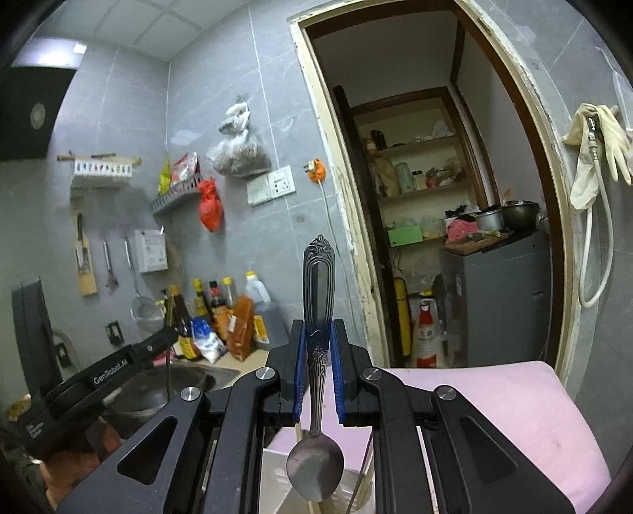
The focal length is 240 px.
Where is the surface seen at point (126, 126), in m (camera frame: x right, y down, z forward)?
(-0.830, -0.608, 0.698)

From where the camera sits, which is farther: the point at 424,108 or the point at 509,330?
the point at 424,108

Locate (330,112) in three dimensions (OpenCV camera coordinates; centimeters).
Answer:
(5.2, -47.3, 65.2)

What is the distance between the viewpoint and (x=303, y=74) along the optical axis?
0.64m

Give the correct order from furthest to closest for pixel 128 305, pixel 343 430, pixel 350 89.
pixel 350 89 > pixel 128 305 > pixel 343 430

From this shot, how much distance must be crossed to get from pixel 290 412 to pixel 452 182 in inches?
79.33

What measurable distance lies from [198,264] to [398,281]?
1295mm

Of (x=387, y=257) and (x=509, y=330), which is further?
(x=387, y=257)

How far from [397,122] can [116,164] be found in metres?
1.99

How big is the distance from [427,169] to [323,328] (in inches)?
79.45

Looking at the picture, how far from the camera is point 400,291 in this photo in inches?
62.72

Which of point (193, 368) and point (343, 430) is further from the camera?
point (193, 368)

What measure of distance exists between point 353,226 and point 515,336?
0.95 m

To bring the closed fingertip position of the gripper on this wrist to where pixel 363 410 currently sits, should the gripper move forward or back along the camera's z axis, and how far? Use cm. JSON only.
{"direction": "back", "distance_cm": 6.4}

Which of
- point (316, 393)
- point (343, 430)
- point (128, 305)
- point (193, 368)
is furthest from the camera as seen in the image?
point (128, 305)

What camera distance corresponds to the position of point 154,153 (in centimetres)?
86.0

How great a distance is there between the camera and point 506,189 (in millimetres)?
1118

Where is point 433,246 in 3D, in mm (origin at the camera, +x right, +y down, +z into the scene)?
(956, -139, 1773)

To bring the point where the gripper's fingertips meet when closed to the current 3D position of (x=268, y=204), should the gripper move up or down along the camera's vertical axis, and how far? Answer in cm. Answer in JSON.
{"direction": "up", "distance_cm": 22.8}

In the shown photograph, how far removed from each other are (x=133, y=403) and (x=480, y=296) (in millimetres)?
1254

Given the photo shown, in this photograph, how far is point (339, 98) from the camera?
1307 mm

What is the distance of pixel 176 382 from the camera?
495mm

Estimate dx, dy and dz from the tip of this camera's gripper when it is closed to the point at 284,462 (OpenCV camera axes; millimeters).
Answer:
(-29, 153, 44)

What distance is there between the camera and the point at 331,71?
1.31 m

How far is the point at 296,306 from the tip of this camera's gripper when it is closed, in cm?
65.9

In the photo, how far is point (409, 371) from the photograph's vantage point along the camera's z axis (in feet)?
1.41

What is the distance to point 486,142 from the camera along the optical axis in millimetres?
1204
